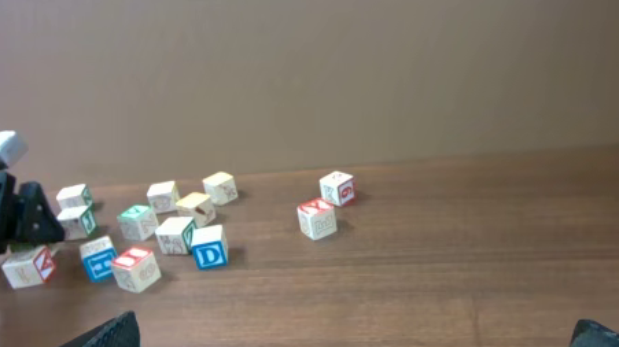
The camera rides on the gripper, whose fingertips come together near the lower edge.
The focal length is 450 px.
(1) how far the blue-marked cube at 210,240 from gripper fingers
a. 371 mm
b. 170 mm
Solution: a
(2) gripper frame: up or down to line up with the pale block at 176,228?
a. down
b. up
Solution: a
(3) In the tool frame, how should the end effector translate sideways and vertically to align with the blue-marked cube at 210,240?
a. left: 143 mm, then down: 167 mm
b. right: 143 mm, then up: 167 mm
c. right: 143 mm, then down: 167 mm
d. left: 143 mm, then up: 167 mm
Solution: a
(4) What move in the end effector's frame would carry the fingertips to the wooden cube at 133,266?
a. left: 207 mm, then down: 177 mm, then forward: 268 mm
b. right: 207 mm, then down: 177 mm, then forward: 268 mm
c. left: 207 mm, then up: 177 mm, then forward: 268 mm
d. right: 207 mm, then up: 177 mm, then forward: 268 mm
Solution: a
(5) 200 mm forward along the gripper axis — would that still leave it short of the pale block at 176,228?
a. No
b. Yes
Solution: b
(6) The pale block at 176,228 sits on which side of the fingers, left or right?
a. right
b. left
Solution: b
